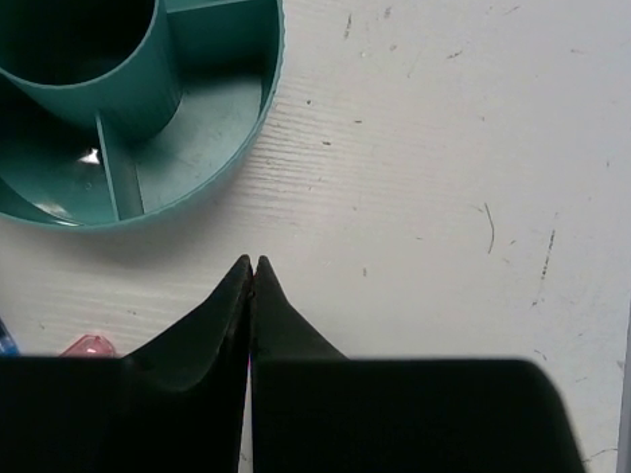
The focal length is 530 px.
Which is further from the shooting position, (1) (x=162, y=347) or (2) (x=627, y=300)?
(2) (x=627, y=300)

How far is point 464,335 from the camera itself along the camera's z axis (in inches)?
11.91

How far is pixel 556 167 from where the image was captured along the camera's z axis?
1.033 ft

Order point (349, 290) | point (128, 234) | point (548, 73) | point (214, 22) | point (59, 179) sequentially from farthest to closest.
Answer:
1. point (548, 73)
2. point (349, 290)
3. point (128, 234)
4. point (59, 179)
5. point (214, 22)

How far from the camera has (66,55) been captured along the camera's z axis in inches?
8.92

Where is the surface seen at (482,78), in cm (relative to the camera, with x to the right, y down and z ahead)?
(9.6, -9.2, 30.8)

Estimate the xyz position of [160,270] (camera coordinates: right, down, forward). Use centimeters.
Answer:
(-8.2, 1.8, 27.4)

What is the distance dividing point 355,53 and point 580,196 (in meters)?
0.16

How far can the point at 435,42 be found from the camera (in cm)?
30.4

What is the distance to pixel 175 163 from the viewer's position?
0.833 ft

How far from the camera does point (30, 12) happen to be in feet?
0.63

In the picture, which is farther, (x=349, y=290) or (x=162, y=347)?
(x=349, y=290)

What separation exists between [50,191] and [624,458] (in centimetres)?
34.9

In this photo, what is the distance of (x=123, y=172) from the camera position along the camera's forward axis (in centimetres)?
21.0

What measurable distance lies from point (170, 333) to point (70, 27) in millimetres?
189

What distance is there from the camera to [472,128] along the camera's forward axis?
307 millimetres

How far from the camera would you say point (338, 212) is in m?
0.29

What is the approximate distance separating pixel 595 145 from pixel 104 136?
0.909 feet

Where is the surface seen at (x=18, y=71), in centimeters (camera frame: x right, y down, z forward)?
(-10.8, -6.0, 18.1)

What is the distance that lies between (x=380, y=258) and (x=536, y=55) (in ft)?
0.50

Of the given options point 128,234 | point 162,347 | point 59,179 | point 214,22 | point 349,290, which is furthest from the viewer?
point 349,290

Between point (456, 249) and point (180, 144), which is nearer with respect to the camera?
point (180, 144)

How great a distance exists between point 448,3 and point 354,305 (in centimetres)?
18.3
